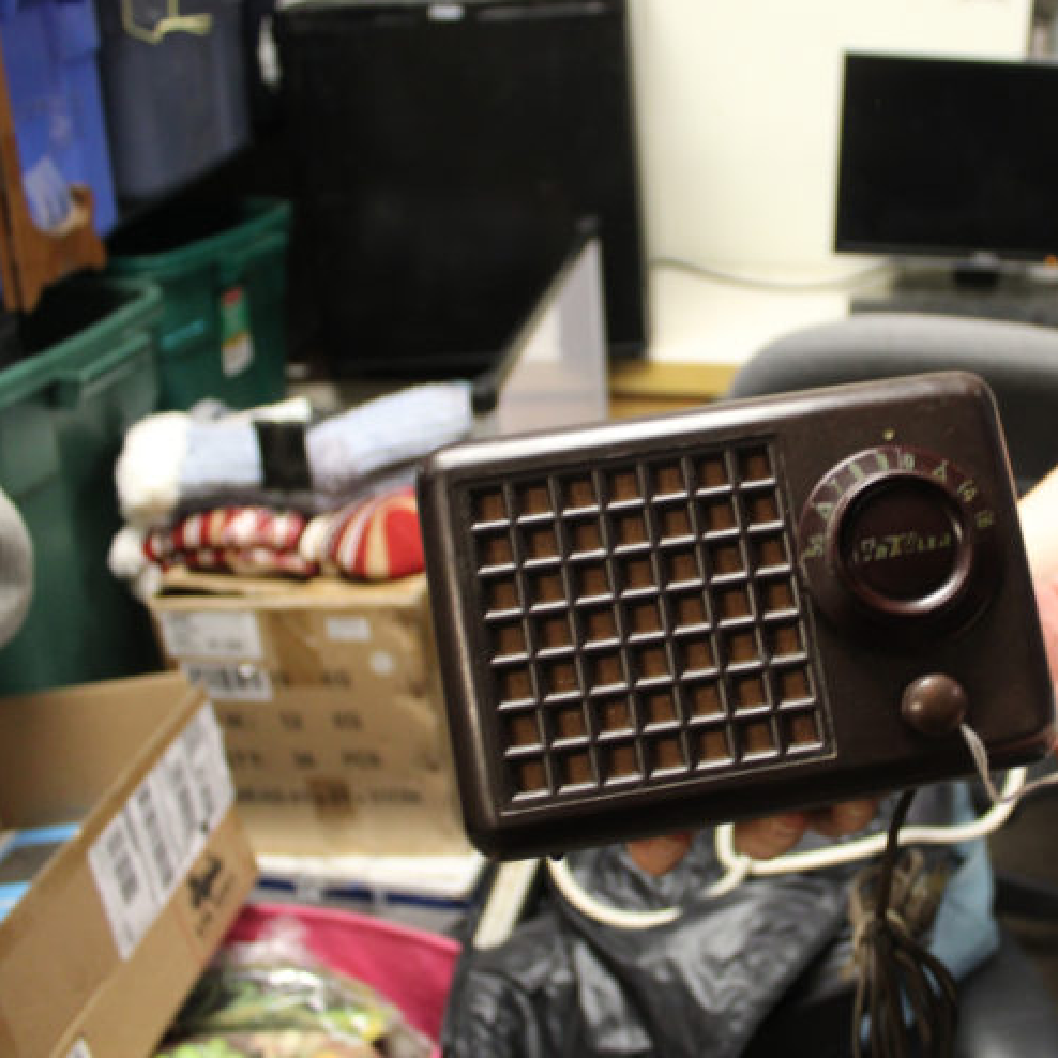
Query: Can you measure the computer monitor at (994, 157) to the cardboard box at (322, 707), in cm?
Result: 140.3 centimeters
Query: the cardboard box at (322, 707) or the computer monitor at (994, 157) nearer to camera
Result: the cardboard box
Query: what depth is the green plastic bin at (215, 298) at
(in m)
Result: 2.368 meters
